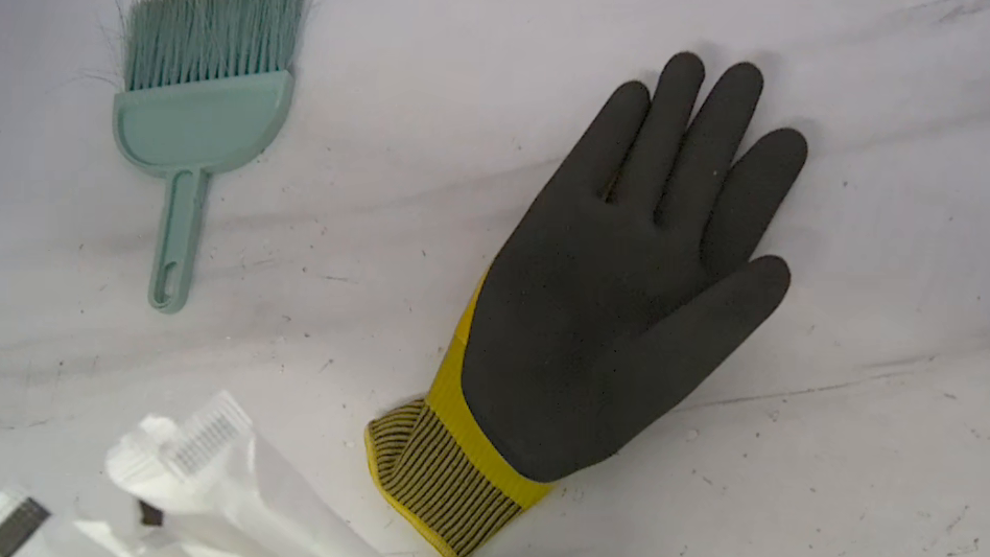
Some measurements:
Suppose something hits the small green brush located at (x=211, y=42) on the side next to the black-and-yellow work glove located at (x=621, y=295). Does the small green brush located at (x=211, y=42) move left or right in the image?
Left
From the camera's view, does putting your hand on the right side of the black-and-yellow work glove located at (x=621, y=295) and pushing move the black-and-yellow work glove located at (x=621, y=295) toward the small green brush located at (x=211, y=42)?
Yes
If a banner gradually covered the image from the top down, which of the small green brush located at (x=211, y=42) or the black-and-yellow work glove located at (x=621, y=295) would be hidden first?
The small green brush
